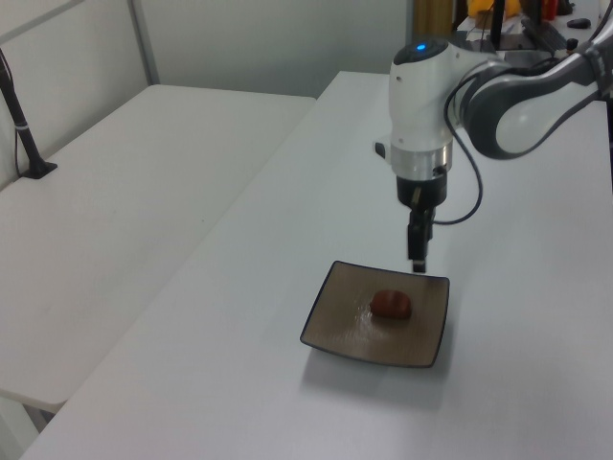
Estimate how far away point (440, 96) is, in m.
0.756
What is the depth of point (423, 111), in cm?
76.4
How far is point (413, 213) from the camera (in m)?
0.874
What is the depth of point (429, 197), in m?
0.853
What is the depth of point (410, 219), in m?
0.900
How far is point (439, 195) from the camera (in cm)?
85.8
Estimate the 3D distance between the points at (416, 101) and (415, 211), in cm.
18.0
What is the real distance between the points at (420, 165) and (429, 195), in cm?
5.7
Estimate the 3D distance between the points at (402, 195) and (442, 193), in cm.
5.9
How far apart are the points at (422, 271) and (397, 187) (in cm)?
14.5
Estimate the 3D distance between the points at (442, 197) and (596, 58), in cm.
27.4
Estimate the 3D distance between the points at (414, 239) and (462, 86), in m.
0.227
